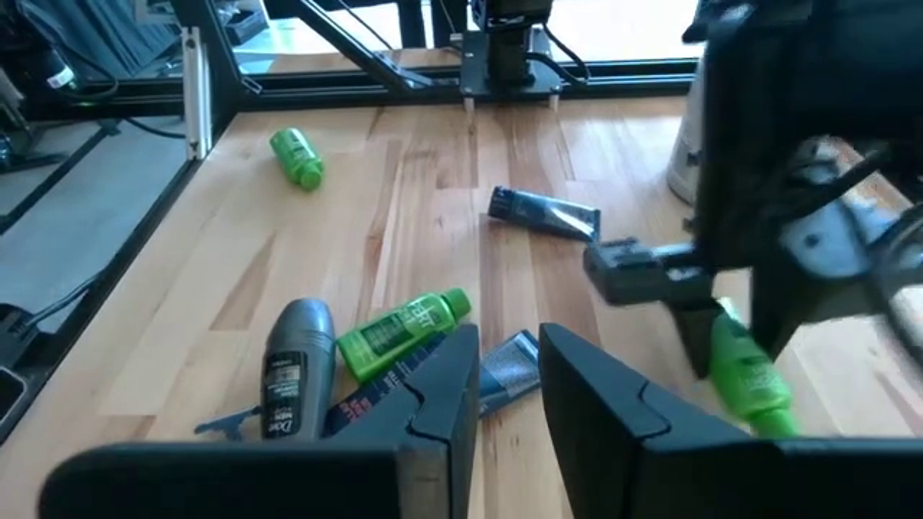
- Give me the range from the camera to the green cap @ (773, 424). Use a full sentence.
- The green cap @ (773, 424) lies at roughly 26 cm from the camera.
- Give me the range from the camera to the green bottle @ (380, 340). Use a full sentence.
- The green bottle @ (380, 340) lies at roughly 32 cm from the camera.
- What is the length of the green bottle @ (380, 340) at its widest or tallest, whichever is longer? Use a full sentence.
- The longest measurement of the green bottle @ (380, 340) is around 10 cm.
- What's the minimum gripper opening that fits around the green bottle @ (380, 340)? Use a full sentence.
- The true width of the green bottle @ (380, 340) is 3 cm.
